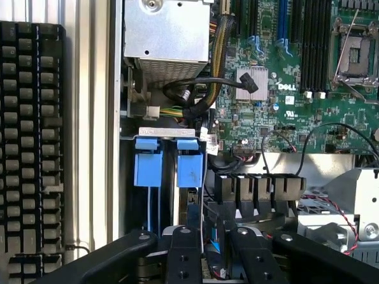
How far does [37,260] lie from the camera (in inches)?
12.36

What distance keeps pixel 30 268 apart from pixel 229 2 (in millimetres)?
421

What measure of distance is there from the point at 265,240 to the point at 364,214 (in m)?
0.260

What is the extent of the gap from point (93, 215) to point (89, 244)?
42mm

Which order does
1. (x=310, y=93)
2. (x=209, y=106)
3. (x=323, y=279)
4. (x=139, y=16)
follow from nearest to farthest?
1. (x=323, y=279)
2. (x=139, y=16)
3. (x=209, y=106)
4. (x=310, y=93)

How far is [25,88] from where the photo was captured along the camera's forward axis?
297mm

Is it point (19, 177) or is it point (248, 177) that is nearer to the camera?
point (248, 177)

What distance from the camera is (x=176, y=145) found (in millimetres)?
203

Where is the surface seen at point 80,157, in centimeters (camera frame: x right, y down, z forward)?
(-14.9, 2.1, 34.2)

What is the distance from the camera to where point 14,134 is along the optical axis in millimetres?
297

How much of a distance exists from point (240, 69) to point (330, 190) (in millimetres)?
200

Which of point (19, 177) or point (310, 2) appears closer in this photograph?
point (19, 177)

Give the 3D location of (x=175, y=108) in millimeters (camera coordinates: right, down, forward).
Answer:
(-14, -36, 268)

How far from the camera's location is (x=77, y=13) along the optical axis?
329mm

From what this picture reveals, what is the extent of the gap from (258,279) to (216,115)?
28.1cm

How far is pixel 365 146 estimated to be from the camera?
1.234 ft

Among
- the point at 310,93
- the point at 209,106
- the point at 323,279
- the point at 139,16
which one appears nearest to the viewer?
the point at 323,279

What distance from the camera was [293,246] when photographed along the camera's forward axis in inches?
3.80

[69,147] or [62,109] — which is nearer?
[62,109]

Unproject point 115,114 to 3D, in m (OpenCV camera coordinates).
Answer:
(-0.053, -0.020, 0.178)

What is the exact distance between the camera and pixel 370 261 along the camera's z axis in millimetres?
296

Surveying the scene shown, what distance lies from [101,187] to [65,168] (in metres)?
0.055

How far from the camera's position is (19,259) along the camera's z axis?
31.3cm
